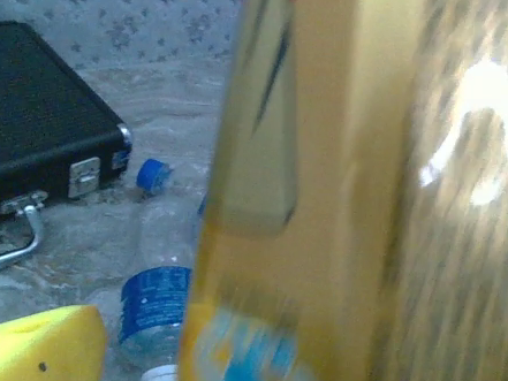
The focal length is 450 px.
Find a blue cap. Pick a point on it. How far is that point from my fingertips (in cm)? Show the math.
Where the fingertips would meet: pixel (328, 329), depth ~ 9.3 cm
Blue cap: pixel (153, 173), depth ~ 43.1 cm
Ahead = object depth - fingertip depth = 43.1 - 9.3 = 33.8 cm
Right of the fingertips ~ -16.2 cm
Down from the fingertips ~ -2.2 cm
Straight-line distance = sqrt(ahead**2 + right**2 + down**2) = sqrt(33.8**2 + (-16.2)**2 + (-2.2)**2) = 37.5 cm
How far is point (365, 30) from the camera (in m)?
0.062
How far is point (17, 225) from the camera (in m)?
0.376
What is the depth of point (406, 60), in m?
0.063
